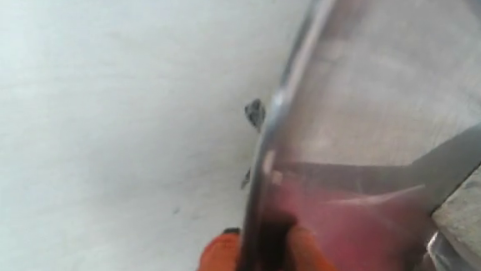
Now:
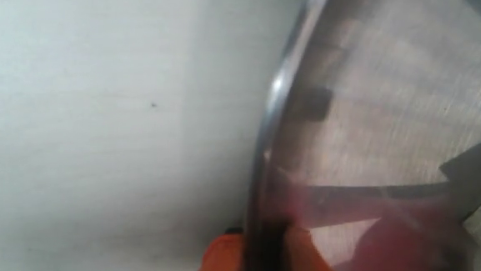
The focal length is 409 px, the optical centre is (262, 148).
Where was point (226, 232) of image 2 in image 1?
on the gripper
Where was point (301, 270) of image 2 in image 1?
on the gripper
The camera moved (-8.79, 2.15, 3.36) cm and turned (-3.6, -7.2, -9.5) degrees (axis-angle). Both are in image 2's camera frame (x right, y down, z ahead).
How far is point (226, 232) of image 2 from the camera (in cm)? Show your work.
In image 1: it moves with the camera, so can't triangulate
Estimated depth ≈ 11.0 cm
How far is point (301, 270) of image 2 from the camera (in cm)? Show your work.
In image 1: it moves with the camera, so can't triangulate
Estimated depth ≈ 9.1 cm
